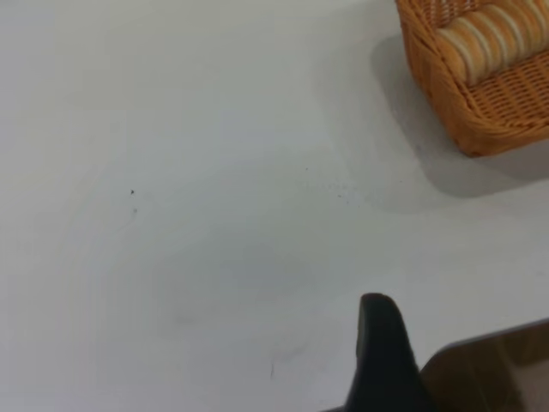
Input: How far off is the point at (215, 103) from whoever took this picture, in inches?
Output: About 21.1 in.
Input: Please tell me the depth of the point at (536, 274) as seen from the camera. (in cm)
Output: About 43.6 cm.
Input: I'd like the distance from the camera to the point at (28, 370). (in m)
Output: About 0.424 m.
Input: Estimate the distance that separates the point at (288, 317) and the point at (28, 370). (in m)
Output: About 0.212 m.
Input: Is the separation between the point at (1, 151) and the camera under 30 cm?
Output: No.
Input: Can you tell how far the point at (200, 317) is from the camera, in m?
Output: About 0.434 m.
